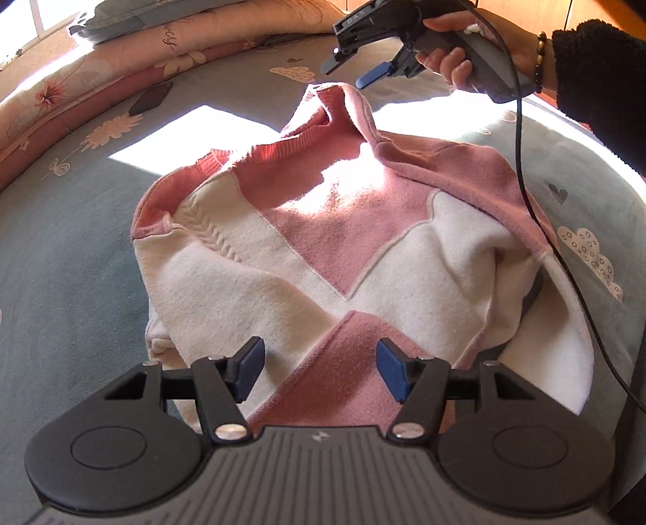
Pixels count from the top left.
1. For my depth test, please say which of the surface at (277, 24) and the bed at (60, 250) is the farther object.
The surface at (277, 24) sits farther back.
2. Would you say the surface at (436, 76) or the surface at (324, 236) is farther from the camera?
It would be the surface at (436, 76).
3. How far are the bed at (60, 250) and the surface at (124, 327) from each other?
About 183 mm, straight-line.
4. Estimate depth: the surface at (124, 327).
Estimated at 229 mm.
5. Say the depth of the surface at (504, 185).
The camera is 273 mm from the surface at (504, 185).
